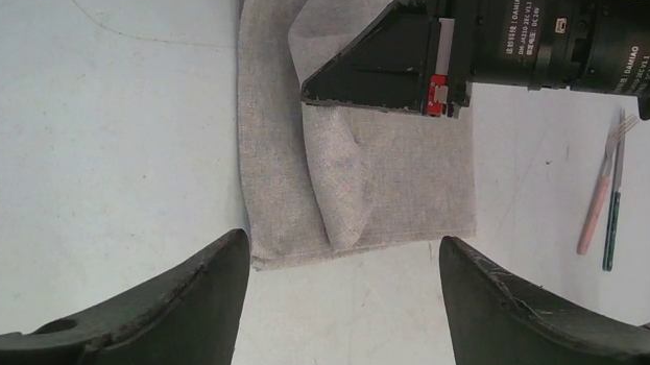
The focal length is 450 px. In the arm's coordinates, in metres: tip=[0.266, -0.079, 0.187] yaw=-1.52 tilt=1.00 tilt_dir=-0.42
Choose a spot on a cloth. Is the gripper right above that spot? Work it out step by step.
Cloth: pixel (358, 174)
Going straight down, the gripper lands at: (187, 212)
Gap right in the image ≈ 0.118 m
Gap up in the image ≈ 0.025 m
Image right, in the arm's axes = (cos(yaw), sin(yaw)) = (cos(-1.52), sin(-1.52)) = (0.051, -0.999)
Image up, in the arm's axes = (-sin(yaw), cos(yaw)) = (0.999, 0.051)
Move = gap right × image right + gap up × image up = 0.118 × (0.051, -0.999) + 0.025 × (0.999, 0.051) = (0.031, -0.117) m
Target = tip + move = (0.266, -0.079) + (0.031, -0.117) = (0.297, -0.196) m
Length of the move = √(0.031² + (-0.117)²) = 0.121 m
Lined up (within 0.02 m)? 0.121 ≥ 0.02, so no
